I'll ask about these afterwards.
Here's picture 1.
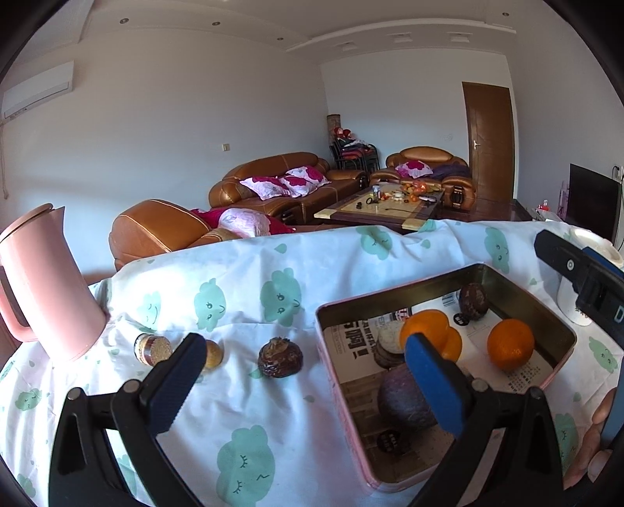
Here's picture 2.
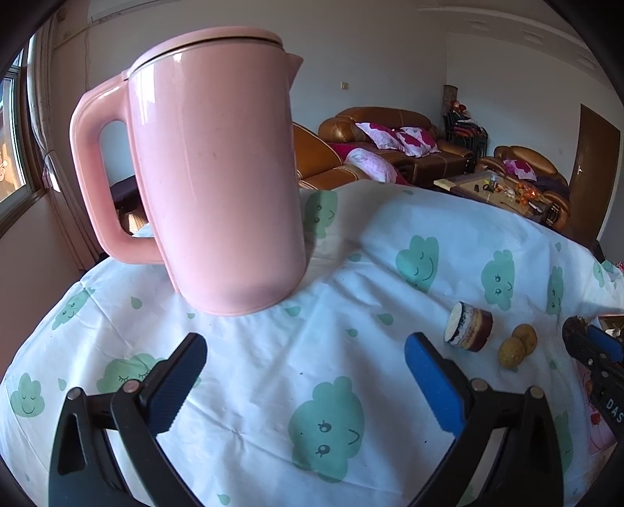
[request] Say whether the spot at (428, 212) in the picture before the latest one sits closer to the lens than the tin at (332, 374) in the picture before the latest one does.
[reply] No.
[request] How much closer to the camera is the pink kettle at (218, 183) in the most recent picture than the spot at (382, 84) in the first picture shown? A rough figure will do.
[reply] 10 feet.
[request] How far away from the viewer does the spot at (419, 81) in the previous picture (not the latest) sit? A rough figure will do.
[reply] 9 feet.
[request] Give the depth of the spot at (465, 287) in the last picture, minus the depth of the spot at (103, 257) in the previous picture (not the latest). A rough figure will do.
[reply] -5 feet.
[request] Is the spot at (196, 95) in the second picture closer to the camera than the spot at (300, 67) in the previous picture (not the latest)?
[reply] Yes.
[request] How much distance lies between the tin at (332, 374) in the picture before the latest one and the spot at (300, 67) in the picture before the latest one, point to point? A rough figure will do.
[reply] 15 feet.
